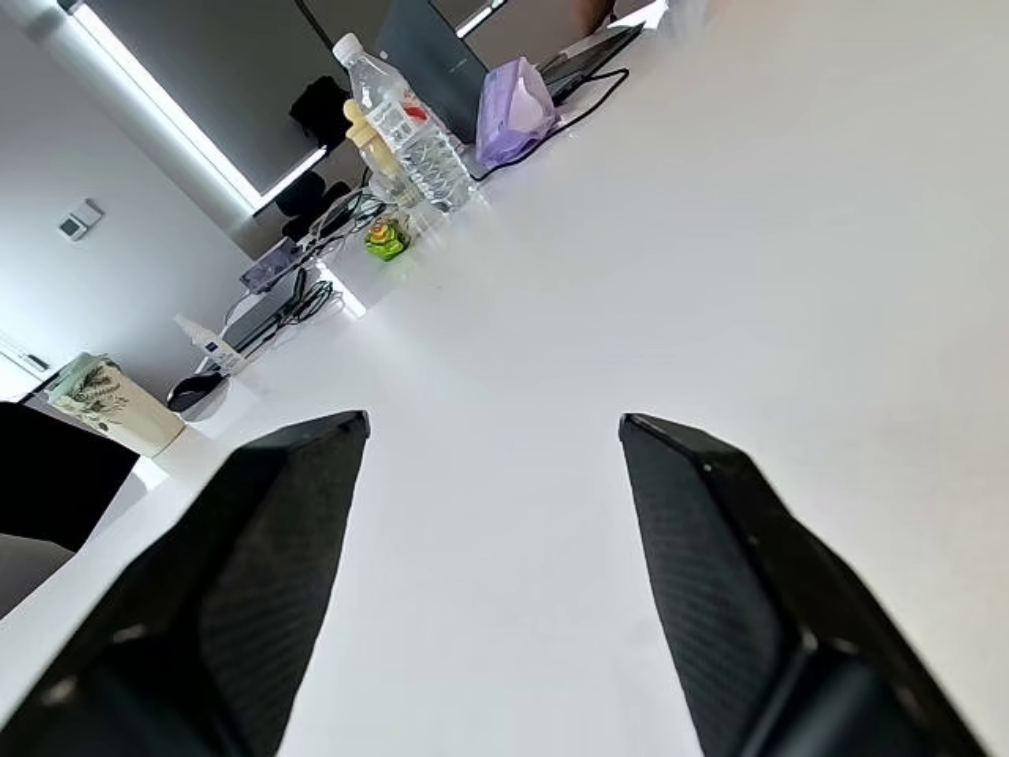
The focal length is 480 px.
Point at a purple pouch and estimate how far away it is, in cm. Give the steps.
Position in the image: (516, 106)
Edge pixels: (478, 125), (547, 94)
Apparent size = sqrt((547 - 478)^2 + (125 - 94)^2) = 76 px
Actual size ≈ 9.4 cm
Depth = focal length * actual size / apparent size = 480 * 9.4 / 76 = 59.4 cm
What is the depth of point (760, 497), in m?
0.063
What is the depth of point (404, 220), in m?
0.659
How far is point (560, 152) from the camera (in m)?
0.537
